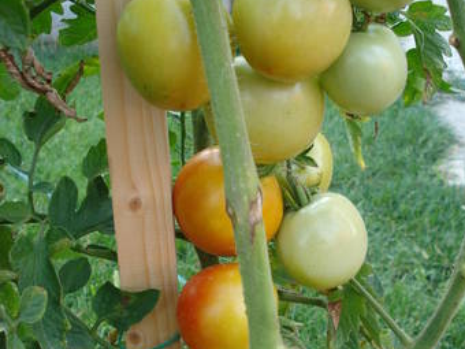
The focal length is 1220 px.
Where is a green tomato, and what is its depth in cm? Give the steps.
Pixel: (291, 23)
Edge pixels: (235, 30), (350, 17)
Size in the image = √((350 - 235)² + (30 - 17)²) = 116 px
Real size ≈ 6.0 cm
Depth = focal length · real size / size in the image = 1220 · 6.0 / 116 = 63.1 cm
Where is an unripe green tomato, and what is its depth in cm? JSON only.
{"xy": [163, 49], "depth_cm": 64.5}
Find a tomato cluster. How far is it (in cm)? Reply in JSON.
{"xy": [307, 248], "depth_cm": 71.5}
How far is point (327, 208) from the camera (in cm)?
72.2
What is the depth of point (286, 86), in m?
0.67
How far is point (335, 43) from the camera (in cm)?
64.6
